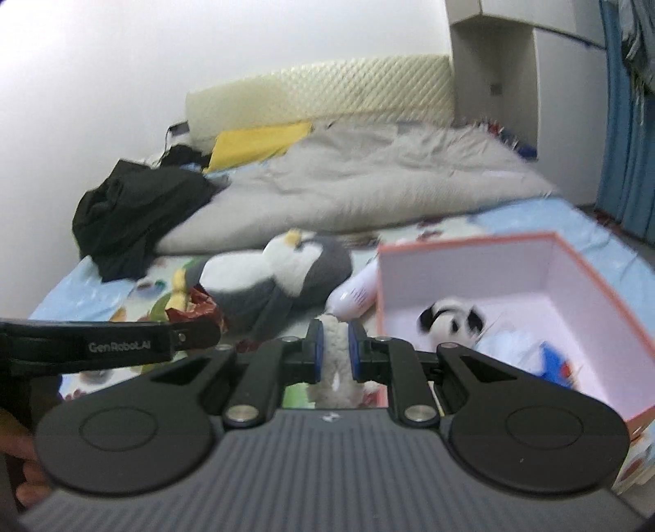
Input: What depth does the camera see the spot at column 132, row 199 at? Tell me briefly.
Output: The spot at column 132, row 199 sits 28.5 in from the camera.
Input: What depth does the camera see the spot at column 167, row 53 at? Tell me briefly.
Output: The spot at column 167, row 53 sits 63.4 in from the camera.
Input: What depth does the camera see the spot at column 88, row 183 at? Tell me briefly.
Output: The spot at column 88, row 183 sits 57.7 in from the camera.
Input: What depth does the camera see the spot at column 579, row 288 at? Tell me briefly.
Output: The spot at column 579, row 288 sits 13.1 in from the camera.
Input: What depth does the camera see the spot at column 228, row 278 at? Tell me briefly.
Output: The spot at column 228, row 278 sits 18.1 in from the camera.
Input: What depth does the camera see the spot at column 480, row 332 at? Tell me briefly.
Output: The spot at column 480, row 332 sits 15.5 in from the camera.
